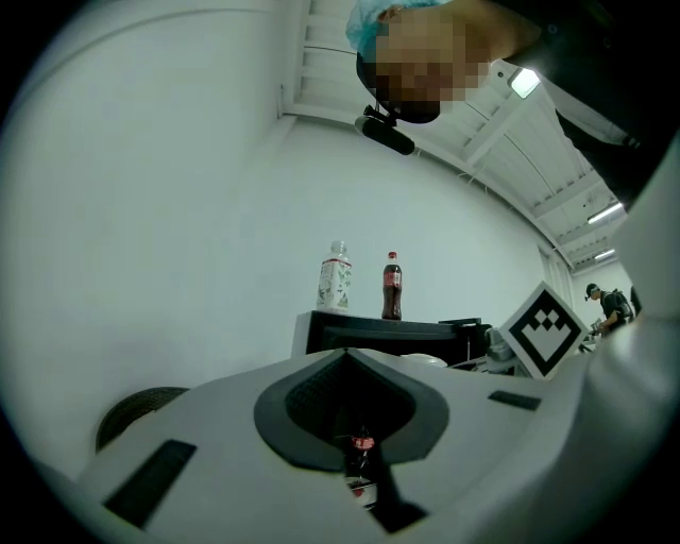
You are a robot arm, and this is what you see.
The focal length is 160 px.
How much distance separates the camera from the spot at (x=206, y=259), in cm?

Roughly 69.1 cm from the viewpoint.

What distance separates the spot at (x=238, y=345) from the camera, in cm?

The depth is 64.5 cm.

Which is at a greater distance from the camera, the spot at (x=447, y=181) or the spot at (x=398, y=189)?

The spot at (x=447, y=181) is more distant.

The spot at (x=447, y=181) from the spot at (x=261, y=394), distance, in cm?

Estimated: 201.5 cm.

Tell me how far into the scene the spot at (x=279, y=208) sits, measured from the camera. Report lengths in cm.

The camera is 90.0 cm from the spot at (x=279, y=208).

